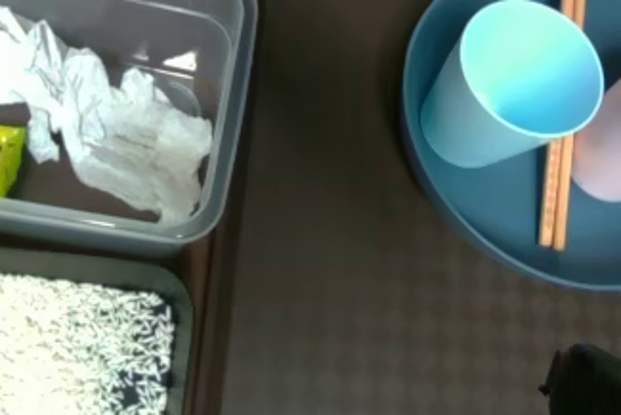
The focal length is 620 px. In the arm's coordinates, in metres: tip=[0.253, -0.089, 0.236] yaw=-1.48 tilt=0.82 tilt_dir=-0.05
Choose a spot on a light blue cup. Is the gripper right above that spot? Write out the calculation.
Light blue cup: pixel (516, 90)
Where the gripper would land: (179, 386)
Gap right in the picture ≈ 0.184 m
Gap up in the picture ≈ 0.164 m
Picture right, in the arm's axes = (cos(yaw), sin(yaw)) = (cos(-1.48), sin(-1.48)) = (0.091, -0.996)
Picture up, in the arm's axes = (-sin(yaw), cos(yaw)) = (0.996, 0.091)
Move = gap right × picture right + gap up × picture up = 0.184 × (0.091, -0.996) + 0.164 × (0.996, 0.091) = (0.180, -0.168) m
New position = tip + move = (0.253, -0.089) + (0.180, -0.168) = (0.433, -0.257) m
Distance to move = √(0.180² + (-0.168)²) = 0.246 m
Lined up (within 0.02 m)? 0.246 ≥ 0.02, so no
